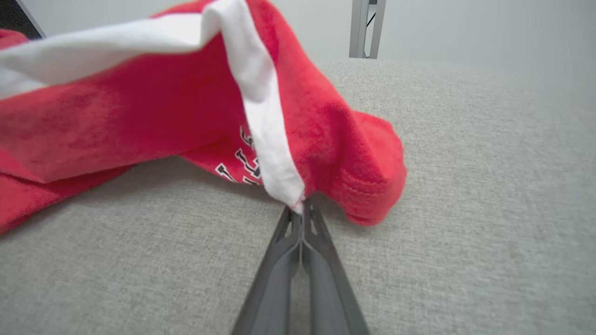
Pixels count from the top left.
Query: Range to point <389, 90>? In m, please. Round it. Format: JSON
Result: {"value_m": 0.20}
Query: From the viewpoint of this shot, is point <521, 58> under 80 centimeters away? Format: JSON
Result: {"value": true}
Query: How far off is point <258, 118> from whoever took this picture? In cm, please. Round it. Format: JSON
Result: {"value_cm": 8}
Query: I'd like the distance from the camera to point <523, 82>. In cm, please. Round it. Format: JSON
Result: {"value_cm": 21}
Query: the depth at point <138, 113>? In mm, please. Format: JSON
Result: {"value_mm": 92}
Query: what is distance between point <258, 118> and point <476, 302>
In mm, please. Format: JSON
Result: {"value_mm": 105}
